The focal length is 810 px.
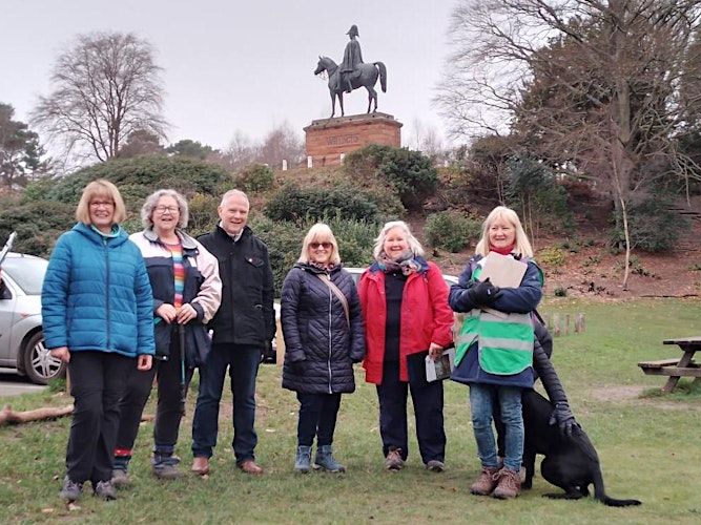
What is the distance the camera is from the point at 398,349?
5978 mm

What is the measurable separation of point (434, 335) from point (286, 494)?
1.54m

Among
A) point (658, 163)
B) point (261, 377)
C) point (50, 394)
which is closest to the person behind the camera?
point (50, 394)

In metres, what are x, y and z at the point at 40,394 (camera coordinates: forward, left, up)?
(7.49, 2.92, -1.24)

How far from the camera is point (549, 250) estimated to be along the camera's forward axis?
29.3m

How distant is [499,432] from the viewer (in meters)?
5.56

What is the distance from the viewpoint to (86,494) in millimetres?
4845

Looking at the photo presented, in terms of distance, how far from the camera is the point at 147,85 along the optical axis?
4596 centimetres

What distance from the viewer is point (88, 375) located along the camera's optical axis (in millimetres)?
4630

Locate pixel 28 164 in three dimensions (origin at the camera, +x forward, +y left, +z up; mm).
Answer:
(49103, 19850, 6069)

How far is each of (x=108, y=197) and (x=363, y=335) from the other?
7.08 feet

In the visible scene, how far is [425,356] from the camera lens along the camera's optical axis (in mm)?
5961

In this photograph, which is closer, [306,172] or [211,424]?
[211,424]

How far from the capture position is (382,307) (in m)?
5.99

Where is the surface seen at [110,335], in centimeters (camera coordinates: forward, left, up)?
(464, 139, -42)

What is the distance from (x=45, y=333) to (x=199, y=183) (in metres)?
27.0

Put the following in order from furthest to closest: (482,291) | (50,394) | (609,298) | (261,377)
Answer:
(609,298), (261,377), (50,394), (482,291)

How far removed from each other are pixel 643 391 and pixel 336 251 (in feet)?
20.0

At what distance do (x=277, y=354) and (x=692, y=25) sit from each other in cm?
2642

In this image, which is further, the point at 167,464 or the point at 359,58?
the point at 359,58

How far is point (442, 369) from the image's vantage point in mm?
5826

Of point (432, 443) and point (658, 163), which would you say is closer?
point (432, 443)

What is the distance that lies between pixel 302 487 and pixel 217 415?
80 centimetres
